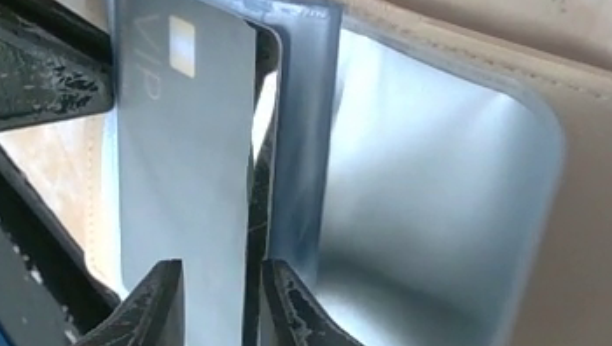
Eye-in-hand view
Q: Where along the depth axis is the point at <534, 334>, counting from the camera in millimeters? Roughly is fine. Don't use digits.
A: One hundred twenty-three millimetres
Q: From the camera, how far is the point at <525, 65> in millimeters? Roughly is fine. Don't use digits.
A: One hundred eleven millimetres
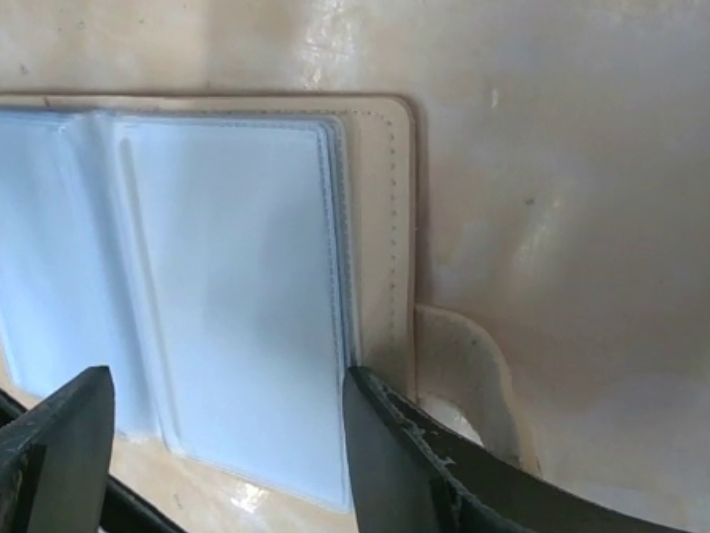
Q: Where along the depth axis is the point at <528, 359>, counting from the camera in millimeters? Roughly is fine. Don't use digits.
A: One hundred thirty-four millimetres
Q: From the camera, how far is the point at <561, 460> in millimeters? Roughly is fine. Don't use digits.
A: One hundred thirty-nine millimetres
